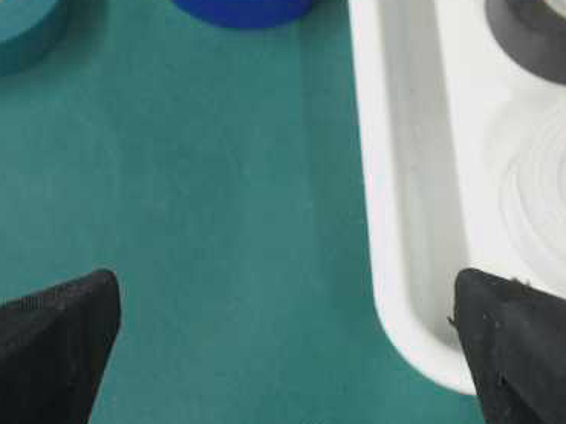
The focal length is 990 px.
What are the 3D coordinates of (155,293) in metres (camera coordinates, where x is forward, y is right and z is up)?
(0.320, -0.041, -0.026)

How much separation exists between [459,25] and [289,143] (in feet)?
0.269

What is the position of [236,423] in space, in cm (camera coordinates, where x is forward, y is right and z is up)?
(30.3, -1.4, -6.5)

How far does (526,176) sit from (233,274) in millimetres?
102

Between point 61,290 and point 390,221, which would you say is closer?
point 61,290

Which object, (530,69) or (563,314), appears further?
(530,69)

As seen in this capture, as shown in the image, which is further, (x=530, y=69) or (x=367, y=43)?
(x=530, y=69)

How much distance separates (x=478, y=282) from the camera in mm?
142

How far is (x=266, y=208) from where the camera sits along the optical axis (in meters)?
0.337

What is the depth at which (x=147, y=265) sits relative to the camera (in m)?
0.324

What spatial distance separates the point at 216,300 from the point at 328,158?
6.6cm

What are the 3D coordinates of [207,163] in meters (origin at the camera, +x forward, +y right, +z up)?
(0.343, -0.026, 0.017)

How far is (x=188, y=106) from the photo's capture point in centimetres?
35.2

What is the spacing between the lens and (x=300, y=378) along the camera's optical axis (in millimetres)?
311

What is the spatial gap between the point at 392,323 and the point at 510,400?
150mm

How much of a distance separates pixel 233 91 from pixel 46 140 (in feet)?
0.220

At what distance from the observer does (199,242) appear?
32.9 cm

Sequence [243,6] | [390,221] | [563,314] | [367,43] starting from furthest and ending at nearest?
[243,6] > [367,43] > [390,221] > [563,314]

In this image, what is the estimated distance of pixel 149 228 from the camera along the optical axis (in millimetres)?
330

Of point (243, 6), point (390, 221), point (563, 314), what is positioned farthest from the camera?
point (243, 6)

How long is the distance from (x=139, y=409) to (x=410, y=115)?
139 mm

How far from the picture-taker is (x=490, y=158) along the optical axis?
0.349 metres

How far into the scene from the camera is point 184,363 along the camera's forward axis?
31.0 cm
